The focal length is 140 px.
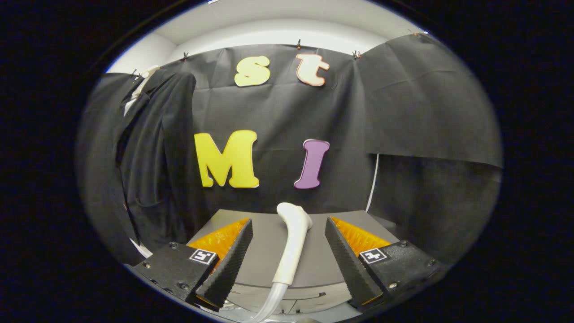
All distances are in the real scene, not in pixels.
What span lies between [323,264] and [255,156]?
586 millimetres

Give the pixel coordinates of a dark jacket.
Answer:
(152, 161)

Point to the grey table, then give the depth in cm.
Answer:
(264, 251), 25.2 cm

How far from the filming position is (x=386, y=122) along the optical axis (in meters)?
0.51

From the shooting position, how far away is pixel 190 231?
10.48 inches

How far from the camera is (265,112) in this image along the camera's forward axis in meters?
0.66

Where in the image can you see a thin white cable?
(373,183)

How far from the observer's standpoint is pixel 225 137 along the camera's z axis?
63.8 cm

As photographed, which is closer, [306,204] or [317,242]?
[317,242]

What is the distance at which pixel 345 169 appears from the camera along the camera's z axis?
735 mm

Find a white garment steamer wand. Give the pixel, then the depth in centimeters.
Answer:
(292, 245), 23.2 centimeters

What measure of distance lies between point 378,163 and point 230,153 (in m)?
0.74

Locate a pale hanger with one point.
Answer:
[145,76]

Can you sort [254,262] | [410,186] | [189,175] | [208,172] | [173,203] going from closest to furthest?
[254,262] < [173,203] < [189,175] < [410,186] < [208,172]

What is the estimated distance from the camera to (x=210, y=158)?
63.1 centimetres

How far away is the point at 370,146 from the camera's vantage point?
2.044 feet

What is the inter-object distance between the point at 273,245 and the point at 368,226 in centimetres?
26.1

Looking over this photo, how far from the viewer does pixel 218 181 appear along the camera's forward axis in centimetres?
65.6

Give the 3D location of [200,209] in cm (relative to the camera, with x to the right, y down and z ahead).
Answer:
(-24.6, 14.2, 31.7)

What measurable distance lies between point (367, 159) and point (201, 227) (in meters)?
0.77

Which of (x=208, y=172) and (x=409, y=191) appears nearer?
(x=409, y=191)

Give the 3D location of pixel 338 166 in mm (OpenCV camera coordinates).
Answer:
(259, 17, 756)
